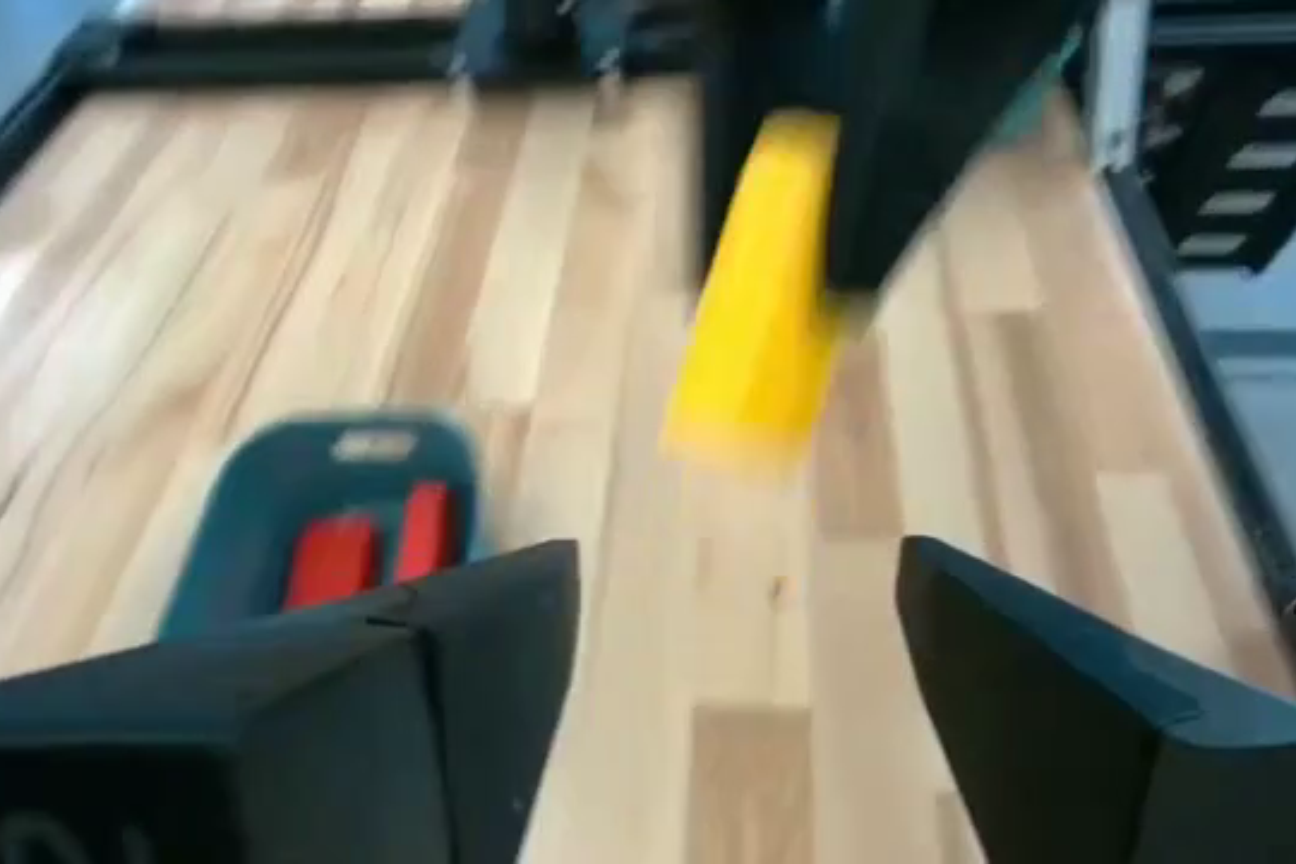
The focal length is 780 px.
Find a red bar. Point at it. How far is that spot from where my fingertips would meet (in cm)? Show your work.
Where the fingertips would meet: at (737, 575), depth ≈ 11.0 cm
Red bar: at (334, 550), depth ≈ 33.5 cm
Ahead = object depth − fingertip depth = 33.5 − 11.0 = 22.5 cm
Right of the fingertips ≈ -15.3 cm
Down from the fingertips ≈ 2.9 cm
Distance = √(ahead² + right² + down²) = √(22.5² + (-15.3)² + 2.9²) = 27.4 cm
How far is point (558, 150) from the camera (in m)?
0.519
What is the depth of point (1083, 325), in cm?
40.4
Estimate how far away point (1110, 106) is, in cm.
46.7
